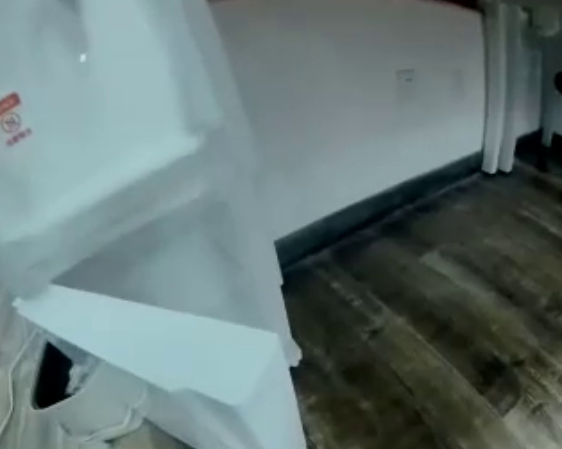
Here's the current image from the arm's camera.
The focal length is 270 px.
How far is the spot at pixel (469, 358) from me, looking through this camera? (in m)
0.419 m

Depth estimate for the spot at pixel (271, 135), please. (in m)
0.588 m

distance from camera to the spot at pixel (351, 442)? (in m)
0.333 m

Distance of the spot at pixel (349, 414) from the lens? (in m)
0.375 m

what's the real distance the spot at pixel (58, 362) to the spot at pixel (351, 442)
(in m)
0.592 m

